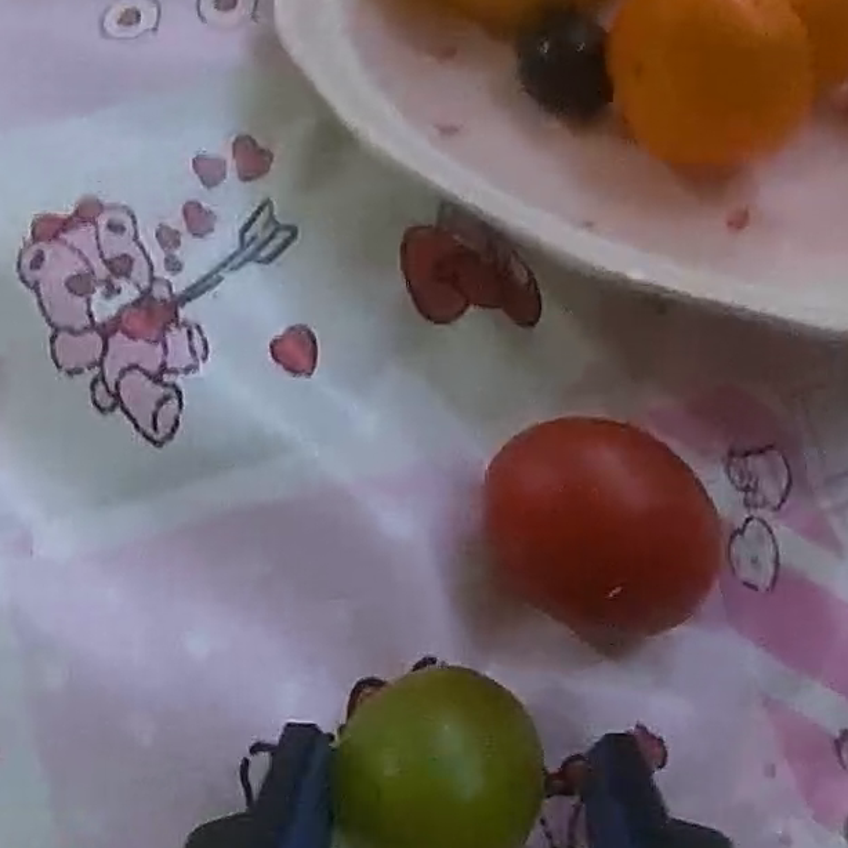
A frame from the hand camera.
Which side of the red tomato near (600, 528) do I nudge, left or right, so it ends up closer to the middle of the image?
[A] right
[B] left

[A]

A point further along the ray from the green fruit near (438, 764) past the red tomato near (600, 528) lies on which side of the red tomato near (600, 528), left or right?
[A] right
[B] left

[A]

